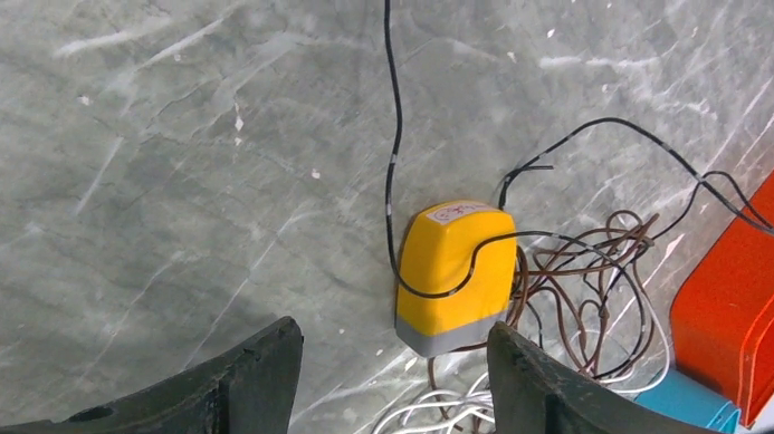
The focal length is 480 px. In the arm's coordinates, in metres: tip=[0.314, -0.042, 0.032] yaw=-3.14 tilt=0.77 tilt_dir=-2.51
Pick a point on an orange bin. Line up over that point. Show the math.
Orange bin: pixel (760, 295)
Where the gripper would land: (346, 292)
Offset right in the image ≈ 0.292 m
Offset up in the image ≈ -0.076 m
Image right, in the arm's axes = (cos(yaw), sin(yaw)) = (cos(-3.14), sin(-3.14)) = (-1.000, -0.002)
Image up, in the arm's axes = (-sin(yaw), cos(yaw)) = (0.002, -1.000)
Move = offset right × image right + offset up × image up = 0.292 × (-1.000, -0.002) + (-0.076) × (0.002, -1.000) = (-0.292, 0.075) m
New position = tip + move = (0.314, -0.042) + (-0.292, 0.075) = (0.022, 0.033) m
Length of the move = √((-0.292)² + 0.075²) = 0.301 m
Already lined up (within 0.02 m)? 0.301 ≥ 0.02, so no
